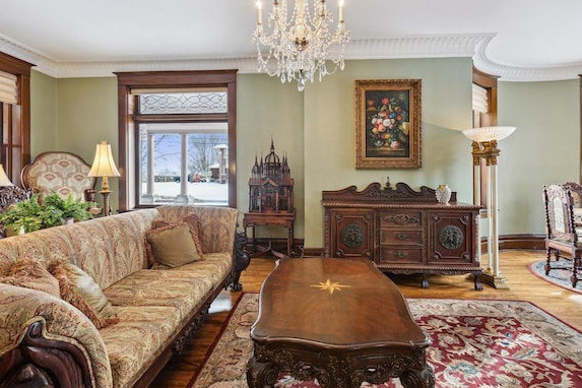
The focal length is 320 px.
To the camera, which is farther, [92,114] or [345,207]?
[92,114]

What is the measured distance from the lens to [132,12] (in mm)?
3380

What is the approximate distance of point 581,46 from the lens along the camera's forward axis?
4167 mm

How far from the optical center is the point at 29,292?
1.08 m

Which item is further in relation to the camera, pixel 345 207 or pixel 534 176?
pixel 534 176

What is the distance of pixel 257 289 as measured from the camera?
3.45 m

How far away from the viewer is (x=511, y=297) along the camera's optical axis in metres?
3.26

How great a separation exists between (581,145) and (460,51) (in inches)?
108

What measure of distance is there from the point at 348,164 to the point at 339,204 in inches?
29.3

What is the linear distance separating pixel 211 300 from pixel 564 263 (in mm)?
4783

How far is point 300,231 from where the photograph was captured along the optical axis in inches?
185

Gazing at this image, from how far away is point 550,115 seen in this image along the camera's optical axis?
5.07 m

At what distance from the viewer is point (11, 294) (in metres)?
1.05

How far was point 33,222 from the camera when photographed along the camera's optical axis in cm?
217

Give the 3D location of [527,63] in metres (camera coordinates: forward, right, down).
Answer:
(4.79, 3.54, -1.95)

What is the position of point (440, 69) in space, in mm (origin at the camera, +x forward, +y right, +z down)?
(4048, 1884, -1567)

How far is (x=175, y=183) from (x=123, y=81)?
5.44 feet

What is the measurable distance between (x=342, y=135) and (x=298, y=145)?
78cm

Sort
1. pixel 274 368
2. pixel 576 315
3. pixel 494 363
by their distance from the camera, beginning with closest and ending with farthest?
pixel 274 368 → pixel 494 363 → pixel 576 315

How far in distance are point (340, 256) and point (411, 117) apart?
1.98 m

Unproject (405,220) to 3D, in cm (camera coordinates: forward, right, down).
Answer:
(358, 128, 30)

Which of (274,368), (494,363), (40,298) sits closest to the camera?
(40,298)

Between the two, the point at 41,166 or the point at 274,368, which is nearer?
the point at 274,368
